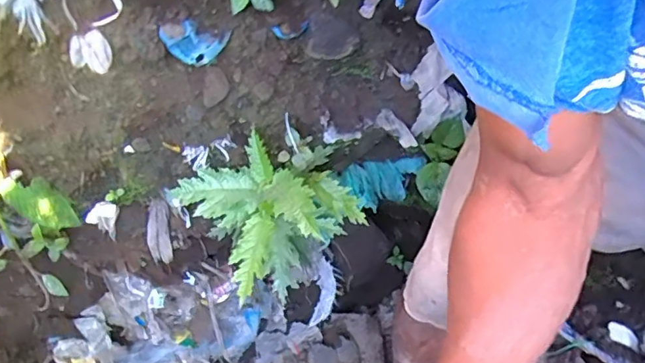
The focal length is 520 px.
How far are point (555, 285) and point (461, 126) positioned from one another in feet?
1.154

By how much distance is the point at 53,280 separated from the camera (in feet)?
1.846

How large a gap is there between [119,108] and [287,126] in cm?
19.5

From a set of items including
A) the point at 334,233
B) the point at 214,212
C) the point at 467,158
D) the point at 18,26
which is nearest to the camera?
the point at 18,26

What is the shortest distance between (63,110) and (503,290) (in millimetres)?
461

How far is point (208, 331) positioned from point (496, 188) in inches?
25.17

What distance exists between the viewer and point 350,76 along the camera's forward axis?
26.01 inches

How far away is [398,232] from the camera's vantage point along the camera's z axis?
3.392ft

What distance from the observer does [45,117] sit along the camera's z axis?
52.8 cm

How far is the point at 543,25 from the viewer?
0.681 feet

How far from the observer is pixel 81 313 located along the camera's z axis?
708 millimetres

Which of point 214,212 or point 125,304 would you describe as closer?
point 214,212

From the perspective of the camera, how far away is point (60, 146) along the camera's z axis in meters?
0.532

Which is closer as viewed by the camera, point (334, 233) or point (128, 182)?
point (128, 182)

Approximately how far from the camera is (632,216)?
49.0 cm

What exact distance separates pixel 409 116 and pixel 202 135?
0.869ft

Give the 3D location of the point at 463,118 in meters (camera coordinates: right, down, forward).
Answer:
(0.178, -0.081, 0.670)

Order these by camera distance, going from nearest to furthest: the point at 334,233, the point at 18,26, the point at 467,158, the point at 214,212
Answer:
1. the point at 18,26
2. the point at 467,158
3. the point at 214,212
4. the point at 334,233

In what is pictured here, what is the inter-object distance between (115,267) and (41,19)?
362mm

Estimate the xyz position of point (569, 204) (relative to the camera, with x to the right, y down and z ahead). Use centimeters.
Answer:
(15.8, 1.4, 34.8)

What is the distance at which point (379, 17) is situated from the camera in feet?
1.983

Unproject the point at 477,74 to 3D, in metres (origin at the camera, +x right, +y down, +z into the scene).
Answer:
(0.069, -0.048, 0.238)

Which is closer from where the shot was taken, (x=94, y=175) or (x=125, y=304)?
(x=94, y=175)
